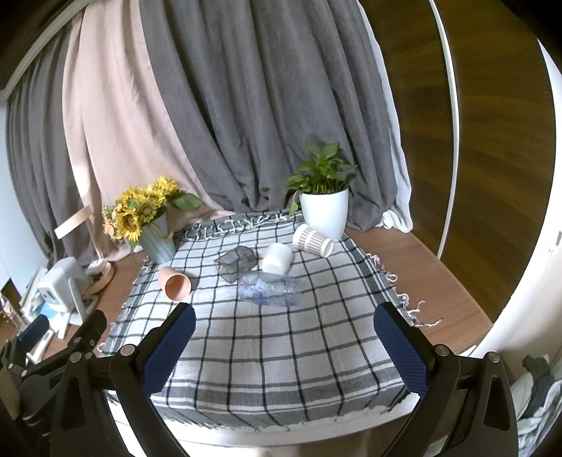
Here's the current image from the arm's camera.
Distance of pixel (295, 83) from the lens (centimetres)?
Estimated at 51 cm.
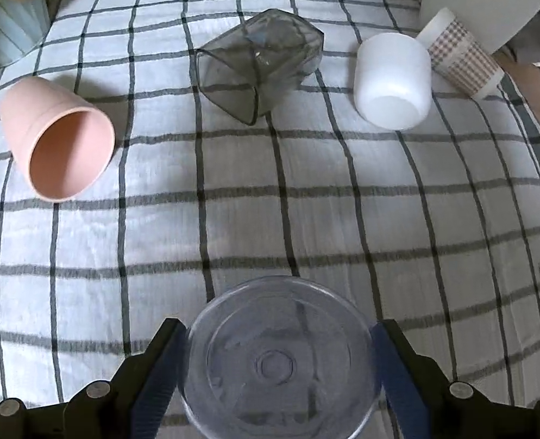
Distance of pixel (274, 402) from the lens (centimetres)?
Estimated at 9 cm.
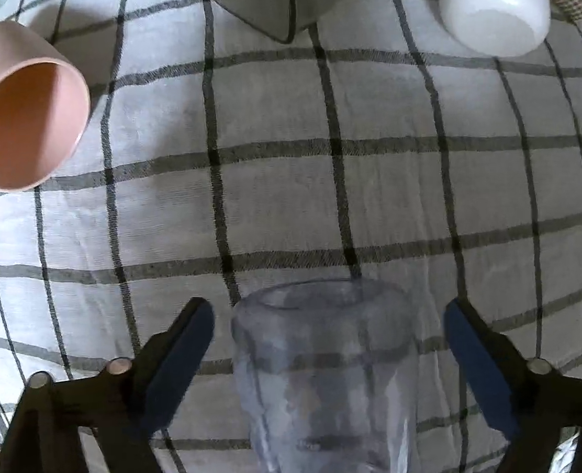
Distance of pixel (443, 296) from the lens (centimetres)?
Estimated at 15 cm.
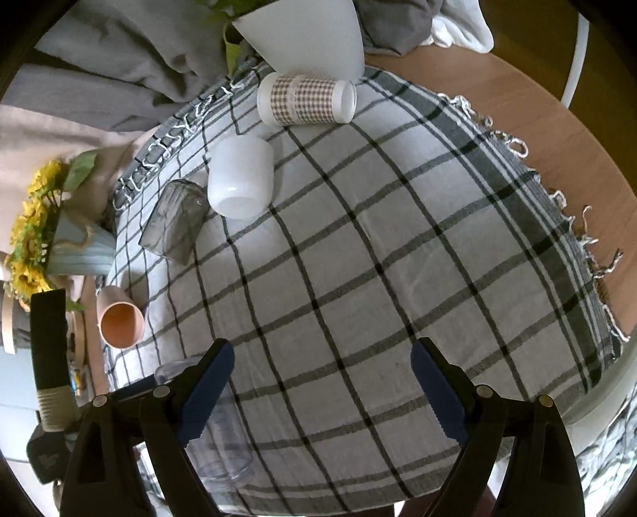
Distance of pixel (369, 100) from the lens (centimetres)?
Estimated at 23 cm.
